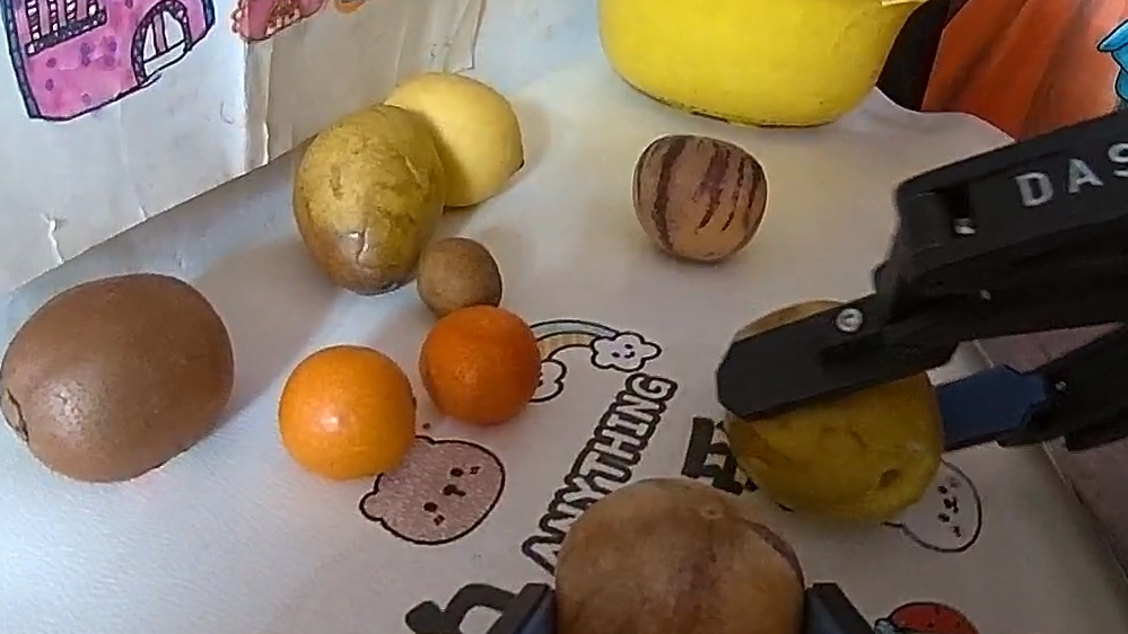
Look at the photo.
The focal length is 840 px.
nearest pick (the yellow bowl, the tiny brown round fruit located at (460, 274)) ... The tiny brown round fruit.
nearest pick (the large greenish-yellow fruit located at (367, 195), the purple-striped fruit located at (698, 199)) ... The large greenish-yellow fruit.
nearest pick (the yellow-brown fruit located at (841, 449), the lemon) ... The yellow-brown fruit.
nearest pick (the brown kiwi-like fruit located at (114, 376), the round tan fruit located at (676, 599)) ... The round tan fruit.
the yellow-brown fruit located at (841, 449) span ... 4.5 cm.
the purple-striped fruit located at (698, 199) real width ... 4.9 cm.
